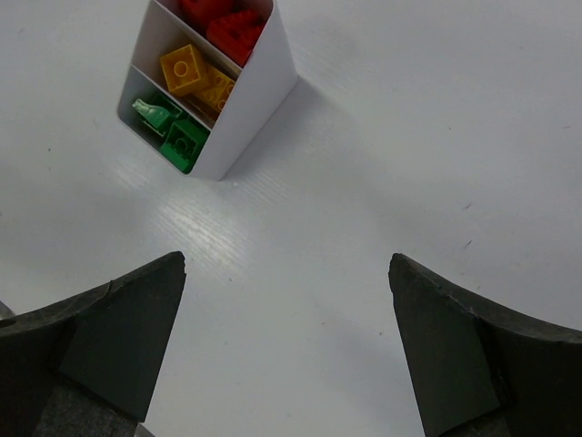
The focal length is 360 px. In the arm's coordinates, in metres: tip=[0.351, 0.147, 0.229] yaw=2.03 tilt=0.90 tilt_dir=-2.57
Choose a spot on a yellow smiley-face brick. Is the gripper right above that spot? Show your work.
Yellow smiley-face brick: pixel (185, 68)
Spot straight below the gripper: (325, 237)
Error right in the image ~ -0.119 m
Error up in the image ~ 0.152 m
Image right, in the arm's axes = (cos(yaw), sin(yaw)) = (cos(2.03), sin(2.03)) = (-0.443, 0.896)
Image up, in the arm's axes = (-sin(yaw), cos(yaw)) = (-0.896, -0.443)
Move = error right * image right + error up * image up = -0.119 * (-0.443, 0.896) + 0.152 * (-0.896, -0.443) = (-0.083, -0.174) m
Goal = tip + move = (0.351, 0.147) + (-0.083, -0.174) = (0.268, -0.027) m
Distance to move = sqrt((-0.083)**2 + (-0.174)**2) = 0.193 m
Lined up (within 0.02 m)? 0.193 >= 0.02, so no
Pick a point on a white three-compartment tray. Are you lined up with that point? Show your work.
White three-compartment tray: pixel (267, 77)
Spot straight below the gripper: (325, 237)
Error right in the image ~ -0.043 m
Error up in the image ~ 0.136 m
Image right, in the arm's axes = (cos(yaw), sin(yaw)) = (cos(2.03), sin(2.03)) = (-0.443, 0.896)
Image up, in the arm's axes = (-sin(yaw), cos(yaw)) = (-0.896, -0.443)
Move = error right * image right + error up * image up = -0.043 * (-0.443, 0.896) + 0.136 * (-0.896, -0.443) = (-0.103, -0.099) m
Goal = tip + move = (0.351, 0.147) + (-0.103, -0.099) = (0.248, 0.048) m
Distance to move = sqrt((-0.103)**2 + (-0.099)**2) = 0.143 m
Lined up (within 0.02 m)? 0.143 >= 0.02, so no
